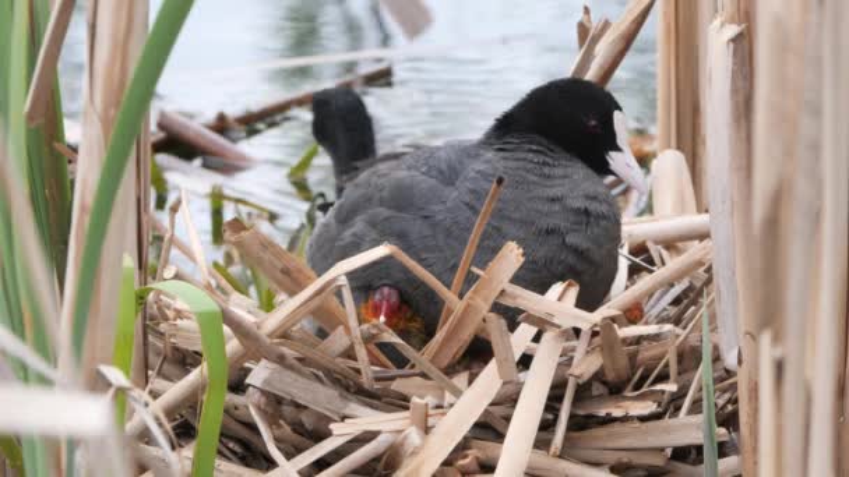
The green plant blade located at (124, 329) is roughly 1 cm across.
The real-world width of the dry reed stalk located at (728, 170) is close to 2 cm.
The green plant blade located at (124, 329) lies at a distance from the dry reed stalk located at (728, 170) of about 35 cm.
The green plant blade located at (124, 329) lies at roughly 104 cm from the camera.
